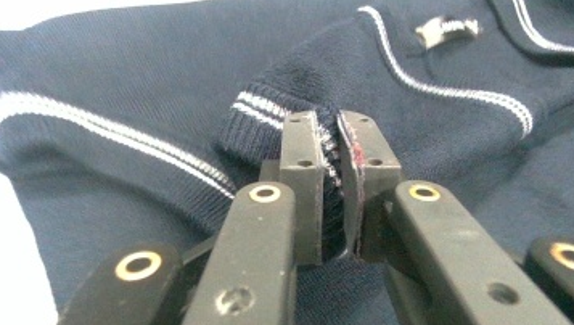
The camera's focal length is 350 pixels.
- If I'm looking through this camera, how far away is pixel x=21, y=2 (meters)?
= 0.21
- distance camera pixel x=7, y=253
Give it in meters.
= 0.12
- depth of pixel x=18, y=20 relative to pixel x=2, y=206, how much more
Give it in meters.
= 0.07
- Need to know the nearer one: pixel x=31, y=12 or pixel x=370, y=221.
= pixel x=370, y=221
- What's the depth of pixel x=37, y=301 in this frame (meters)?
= 0.11
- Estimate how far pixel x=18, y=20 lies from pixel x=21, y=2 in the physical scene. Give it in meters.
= 0.02
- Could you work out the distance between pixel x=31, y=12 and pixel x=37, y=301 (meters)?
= 0.17
